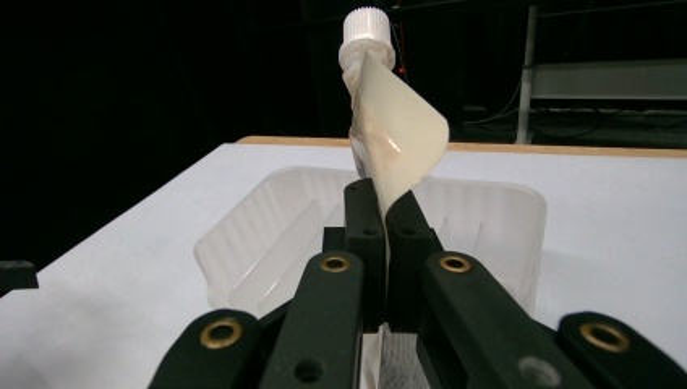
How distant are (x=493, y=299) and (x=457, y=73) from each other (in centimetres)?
194.7

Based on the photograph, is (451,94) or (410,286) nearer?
(410,286)

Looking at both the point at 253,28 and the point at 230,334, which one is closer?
the point at 230,334

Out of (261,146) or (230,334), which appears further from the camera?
(261,146)

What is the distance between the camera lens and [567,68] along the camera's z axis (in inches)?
58.17

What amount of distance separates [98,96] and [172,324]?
100.6cm

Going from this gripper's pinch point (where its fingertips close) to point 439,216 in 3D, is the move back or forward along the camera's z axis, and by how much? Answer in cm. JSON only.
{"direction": "forward", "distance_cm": 17.2}

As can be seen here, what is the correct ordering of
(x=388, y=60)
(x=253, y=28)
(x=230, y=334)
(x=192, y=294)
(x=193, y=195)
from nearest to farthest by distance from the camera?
(x=230, y=334), (x=388, y=60), (x=192, y=294), (x=193, y=195), (x=253, y=28)

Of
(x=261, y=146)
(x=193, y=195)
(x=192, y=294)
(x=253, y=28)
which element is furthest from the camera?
(x=253, y=28)

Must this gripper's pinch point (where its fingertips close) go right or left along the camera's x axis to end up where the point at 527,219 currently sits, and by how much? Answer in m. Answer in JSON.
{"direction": "right", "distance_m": 0.118}

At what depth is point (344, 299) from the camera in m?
0.062

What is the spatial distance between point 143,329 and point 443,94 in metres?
1.887

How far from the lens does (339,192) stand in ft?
1.061

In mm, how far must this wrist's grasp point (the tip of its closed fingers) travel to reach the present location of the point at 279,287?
168

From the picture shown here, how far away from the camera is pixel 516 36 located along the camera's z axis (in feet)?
5.278

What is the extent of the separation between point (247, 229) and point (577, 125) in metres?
2.065

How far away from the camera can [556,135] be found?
1813mm

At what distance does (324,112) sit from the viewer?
164.2 cm

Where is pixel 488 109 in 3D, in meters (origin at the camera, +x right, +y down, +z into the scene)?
(0.783, -0.456, 1.887)

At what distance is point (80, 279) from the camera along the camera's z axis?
42.2cm

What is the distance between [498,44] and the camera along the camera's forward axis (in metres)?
1.682

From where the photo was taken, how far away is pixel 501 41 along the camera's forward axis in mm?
1664

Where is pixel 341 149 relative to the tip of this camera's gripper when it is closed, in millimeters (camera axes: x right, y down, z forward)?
(-12, -76, 444)

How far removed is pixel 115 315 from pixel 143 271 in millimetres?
61

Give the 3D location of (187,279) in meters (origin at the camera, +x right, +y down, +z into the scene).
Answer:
(-0.168, 0.092, 0.379)

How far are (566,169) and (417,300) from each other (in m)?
0.403

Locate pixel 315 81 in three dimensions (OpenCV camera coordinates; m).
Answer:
(-0.124, -0.501, 1.572)
